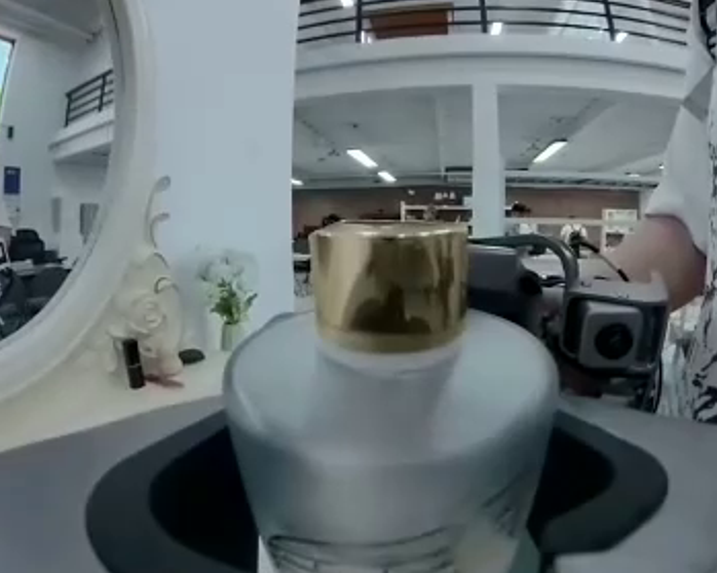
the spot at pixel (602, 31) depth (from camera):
2.02 meters
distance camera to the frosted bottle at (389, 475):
0.07 meters
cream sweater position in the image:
Not in view
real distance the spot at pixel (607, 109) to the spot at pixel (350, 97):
2.84 meters
